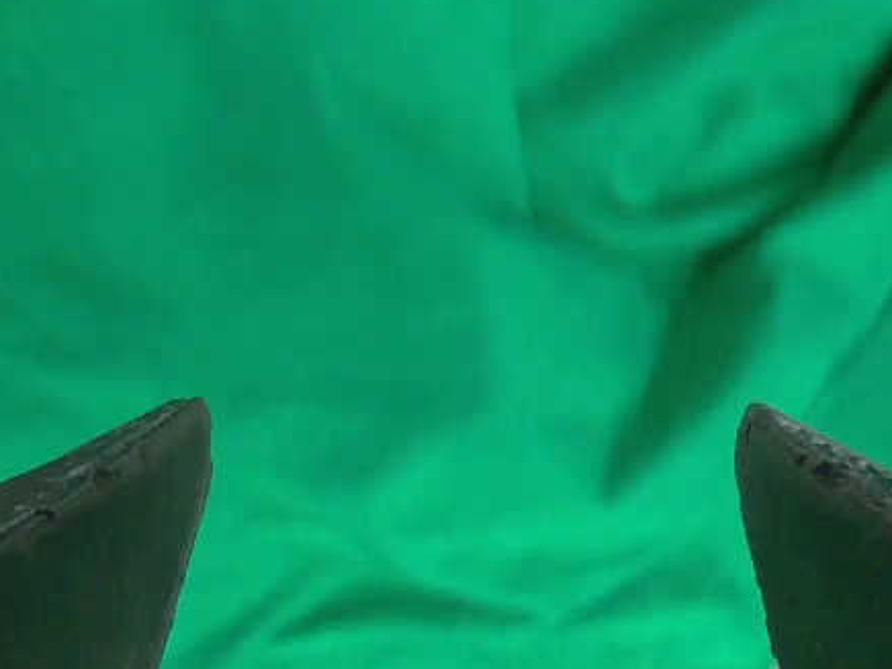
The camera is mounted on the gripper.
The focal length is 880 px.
> Tell me if the tool tip is pointed at the green cloth at 487,136 with no more than 0.74 inches of miss. (Y/N)
N.
> how far ahead of the gripper tips is the green cloth at 487,136 along its axis
(in inches) Reply in plain English.
Projected onto the approach axis, the distance from the fingertips to the green cloth at 487,136 comes to 4.5 inches.
